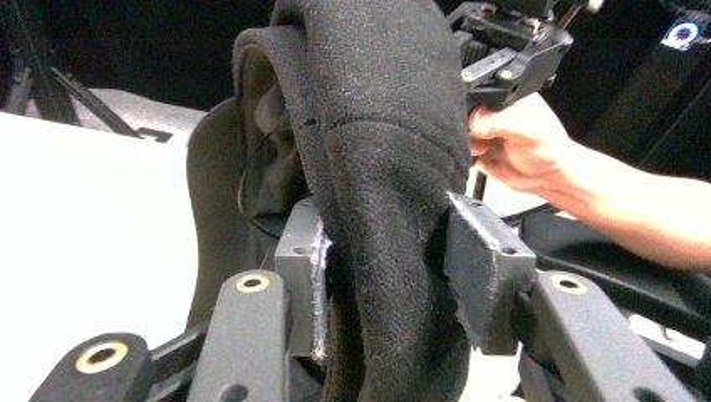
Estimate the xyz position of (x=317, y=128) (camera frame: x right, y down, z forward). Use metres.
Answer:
(-0.010, -0.019, 0.095)

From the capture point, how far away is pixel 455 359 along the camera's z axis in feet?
0.31

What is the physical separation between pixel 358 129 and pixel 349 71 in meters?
0.02

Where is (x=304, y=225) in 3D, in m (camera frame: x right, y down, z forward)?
(-0.013, 0.006, 0.093)

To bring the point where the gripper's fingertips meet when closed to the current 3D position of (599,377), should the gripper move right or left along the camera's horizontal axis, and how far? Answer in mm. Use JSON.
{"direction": "right", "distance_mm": 23}

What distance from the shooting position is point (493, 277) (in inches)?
2.85

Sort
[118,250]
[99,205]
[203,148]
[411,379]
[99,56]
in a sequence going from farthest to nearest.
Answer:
[99,56] → [99,205] → [118,250] → [203,148] → [411,379]

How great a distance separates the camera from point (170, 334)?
28.3cm

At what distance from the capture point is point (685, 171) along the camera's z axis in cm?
120.4

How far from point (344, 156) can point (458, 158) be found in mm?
32

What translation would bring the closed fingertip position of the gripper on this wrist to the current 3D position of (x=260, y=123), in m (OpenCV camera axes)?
(-0.054, -0.044, 0.055)

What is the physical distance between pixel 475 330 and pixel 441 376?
0.03 m

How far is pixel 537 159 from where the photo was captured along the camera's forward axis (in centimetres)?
26.4

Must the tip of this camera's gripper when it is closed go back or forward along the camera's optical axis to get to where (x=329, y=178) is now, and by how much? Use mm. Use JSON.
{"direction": "back", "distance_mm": 20}

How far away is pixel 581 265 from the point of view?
0.35 metres

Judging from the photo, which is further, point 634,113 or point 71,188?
point 634,113

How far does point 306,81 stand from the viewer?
0.10m

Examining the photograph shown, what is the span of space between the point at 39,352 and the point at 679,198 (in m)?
0.53

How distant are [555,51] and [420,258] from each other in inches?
7.31

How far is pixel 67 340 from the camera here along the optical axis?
26.5cm

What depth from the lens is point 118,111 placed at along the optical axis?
152.7 centimetres

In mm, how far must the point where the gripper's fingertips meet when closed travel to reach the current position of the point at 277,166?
82

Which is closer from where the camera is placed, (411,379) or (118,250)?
(411,379)

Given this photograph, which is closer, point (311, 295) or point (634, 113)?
point (311, 295)

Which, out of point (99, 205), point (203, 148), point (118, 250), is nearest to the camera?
point (203, 148)

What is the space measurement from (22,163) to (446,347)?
48.9cm

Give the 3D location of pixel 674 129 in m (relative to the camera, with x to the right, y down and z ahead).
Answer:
(1.019, -0.229, 1.153)
